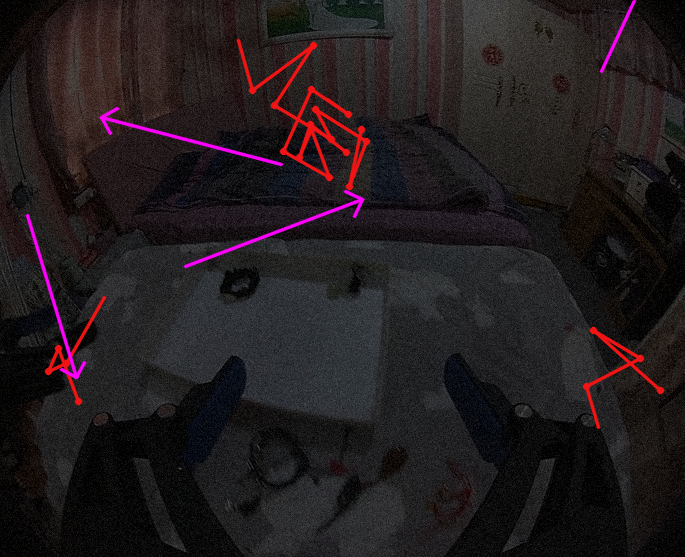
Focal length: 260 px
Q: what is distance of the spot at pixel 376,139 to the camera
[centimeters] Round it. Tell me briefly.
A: Close to 167 centimetres.
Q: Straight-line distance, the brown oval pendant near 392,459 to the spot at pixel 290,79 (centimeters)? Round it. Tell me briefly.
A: Close to 302 centimetres.
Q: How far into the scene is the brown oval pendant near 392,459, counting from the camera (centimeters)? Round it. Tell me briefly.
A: It's about 23 centimetres away.
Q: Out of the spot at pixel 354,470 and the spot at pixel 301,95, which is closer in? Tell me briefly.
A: The spot at pixel 354,470 is the nearer one.
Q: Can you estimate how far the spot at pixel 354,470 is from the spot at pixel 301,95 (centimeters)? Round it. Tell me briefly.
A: I'd say 298 centimetres.
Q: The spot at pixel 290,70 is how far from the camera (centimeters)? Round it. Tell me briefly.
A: Its depth is about 204 centimetres.
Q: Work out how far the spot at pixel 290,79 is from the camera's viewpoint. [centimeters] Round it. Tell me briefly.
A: About 212 centimetres.
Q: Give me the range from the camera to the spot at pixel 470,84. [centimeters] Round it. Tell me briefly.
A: It's roughly 153 centimetres from the lens.
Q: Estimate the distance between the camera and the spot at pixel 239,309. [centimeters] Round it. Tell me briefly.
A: Maybe 38 centimetres.
